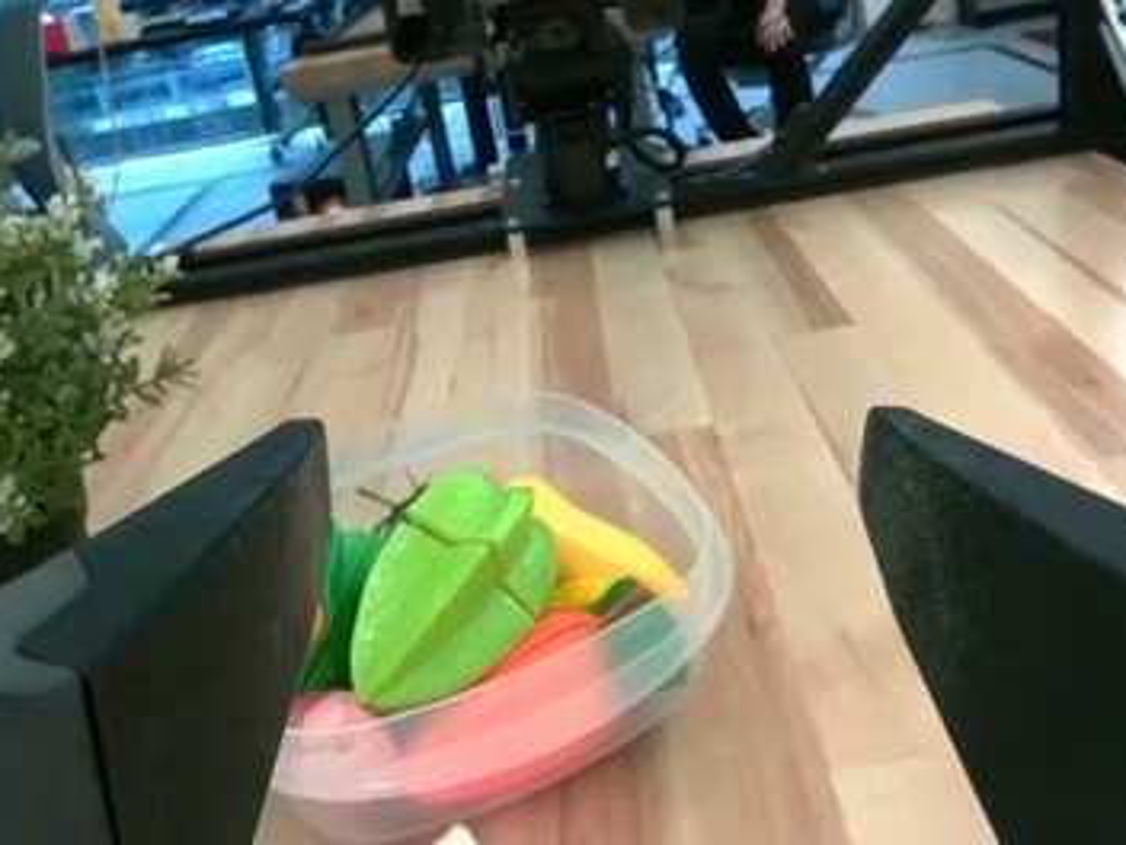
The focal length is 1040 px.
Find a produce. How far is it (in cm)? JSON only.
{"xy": [459, 587], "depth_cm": 29.6}
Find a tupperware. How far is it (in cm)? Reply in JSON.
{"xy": [388, 779], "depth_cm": 27.9}
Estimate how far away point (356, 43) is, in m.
2.078
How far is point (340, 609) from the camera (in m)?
0.328
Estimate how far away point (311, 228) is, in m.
0.893
